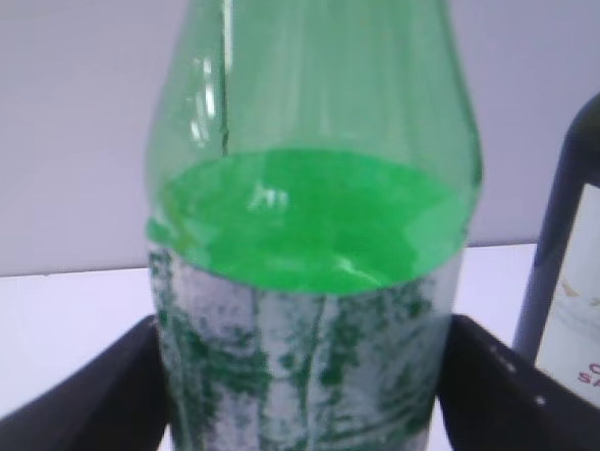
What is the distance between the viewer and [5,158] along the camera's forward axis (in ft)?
1.066

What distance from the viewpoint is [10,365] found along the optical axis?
10.38 inches

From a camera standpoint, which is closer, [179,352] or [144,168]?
[179,352]

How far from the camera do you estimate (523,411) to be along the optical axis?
8.1 cm

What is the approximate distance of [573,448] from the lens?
0.068m

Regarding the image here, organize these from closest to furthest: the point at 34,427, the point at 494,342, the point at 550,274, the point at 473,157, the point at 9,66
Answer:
the point at 34,427 < the point at 494,342 < the point at 550,274 < the point at 9,66 < the point at 473,157

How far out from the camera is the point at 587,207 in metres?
0.166

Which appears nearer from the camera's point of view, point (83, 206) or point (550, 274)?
point (550, 274)

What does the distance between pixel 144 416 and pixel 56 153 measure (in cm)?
27.8

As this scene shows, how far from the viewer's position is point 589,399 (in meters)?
0.186

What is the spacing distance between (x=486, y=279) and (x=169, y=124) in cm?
24.7

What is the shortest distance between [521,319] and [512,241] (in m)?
0.220

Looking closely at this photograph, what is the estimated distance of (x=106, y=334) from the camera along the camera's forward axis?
288mm

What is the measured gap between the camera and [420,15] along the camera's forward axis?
0.319 m

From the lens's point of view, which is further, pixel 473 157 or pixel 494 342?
pixel 473 157

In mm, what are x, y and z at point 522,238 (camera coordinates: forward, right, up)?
(412, 182, -10)

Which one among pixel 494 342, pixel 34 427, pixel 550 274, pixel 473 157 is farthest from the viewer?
pixel 473 157

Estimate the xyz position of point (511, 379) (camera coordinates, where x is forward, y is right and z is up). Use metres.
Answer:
(0.088, 0.037, -0.027)

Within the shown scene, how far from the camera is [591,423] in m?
0.075

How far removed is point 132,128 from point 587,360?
11.13 inches

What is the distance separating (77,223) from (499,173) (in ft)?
1.025

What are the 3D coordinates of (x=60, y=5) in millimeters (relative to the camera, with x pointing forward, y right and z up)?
(288, -138, 126)

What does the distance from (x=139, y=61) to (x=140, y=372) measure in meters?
0.259
